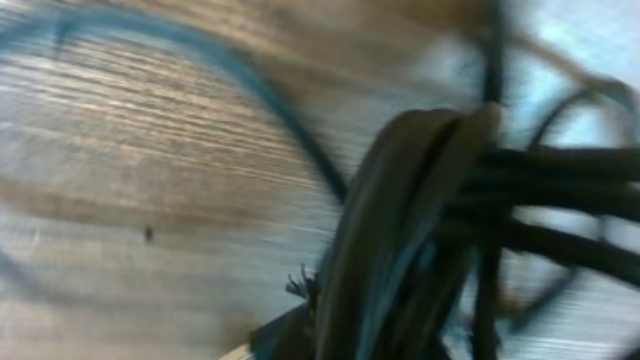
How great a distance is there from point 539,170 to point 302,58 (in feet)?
0.216

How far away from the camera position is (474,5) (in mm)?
141

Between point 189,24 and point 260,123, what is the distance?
0.100 feet

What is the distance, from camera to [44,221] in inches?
5.22

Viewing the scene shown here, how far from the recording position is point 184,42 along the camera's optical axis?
0.122 meters

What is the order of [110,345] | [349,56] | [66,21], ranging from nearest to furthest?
[66,21], [349,56], [110,345]

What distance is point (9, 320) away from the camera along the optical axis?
0.143 m

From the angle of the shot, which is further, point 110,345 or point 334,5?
point 110,345

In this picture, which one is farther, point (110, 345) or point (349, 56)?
point (110, 345)

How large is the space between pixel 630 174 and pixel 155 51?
124 mm

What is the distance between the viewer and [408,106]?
149mm

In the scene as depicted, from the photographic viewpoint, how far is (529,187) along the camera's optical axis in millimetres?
137

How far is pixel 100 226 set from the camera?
0.453 feet

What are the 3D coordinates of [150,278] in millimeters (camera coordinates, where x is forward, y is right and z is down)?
(150, -45, 26)

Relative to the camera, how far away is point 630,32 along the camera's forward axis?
162 mm

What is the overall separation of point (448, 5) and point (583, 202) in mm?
63

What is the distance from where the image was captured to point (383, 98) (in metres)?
0.146

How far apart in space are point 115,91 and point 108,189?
0.082 feet

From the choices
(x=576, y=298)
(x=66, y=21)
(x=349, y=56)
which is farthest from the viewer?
(x=576, y=298)

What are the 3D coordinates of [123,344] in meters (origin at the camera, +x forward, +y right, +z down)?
(0.158, -0.055, 0.046)

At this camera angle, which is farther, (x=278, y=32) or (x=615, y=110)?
(x=615, y=110)

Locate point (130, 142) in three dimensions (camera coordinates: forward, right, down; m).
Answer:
(0.130, -0.045, -0.009)
